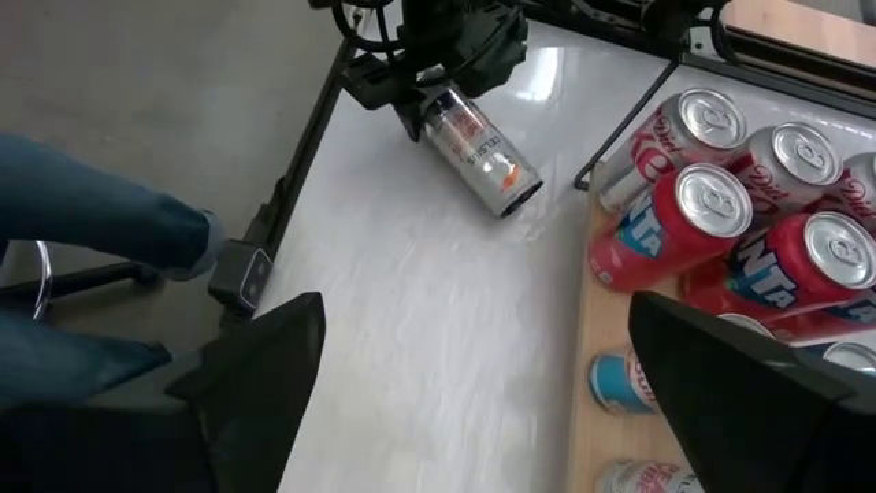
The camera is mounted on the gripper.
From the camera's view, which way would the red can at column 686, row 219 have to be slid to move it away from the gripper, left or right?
right

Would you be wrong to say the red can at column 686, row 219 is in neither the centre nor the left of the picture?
no

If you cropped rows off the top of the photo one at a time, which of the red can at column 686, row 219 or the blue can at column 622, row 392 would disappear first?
the red can

